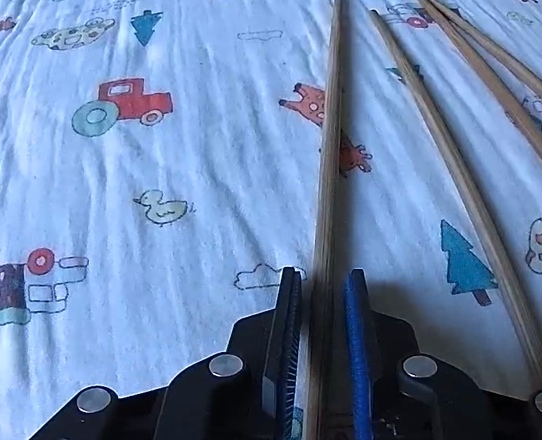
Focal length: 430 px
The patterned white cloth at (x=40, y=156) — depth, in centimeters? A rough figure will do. About 16 cm from the camera.
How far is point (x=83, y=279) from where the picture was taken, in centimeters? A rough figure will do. Maybe 13 cm.
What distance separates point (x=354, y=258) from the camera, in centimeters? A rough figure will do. Its depth is about 14 cm.
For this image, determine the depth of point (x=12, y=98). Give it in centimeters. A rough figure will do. Depth: 18 cm.
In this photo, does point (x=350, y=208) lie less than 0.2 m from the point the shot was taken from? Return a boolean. true
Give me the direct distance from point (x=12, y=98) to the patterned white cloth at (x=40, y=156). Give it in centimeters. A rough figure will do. About 5 cm.
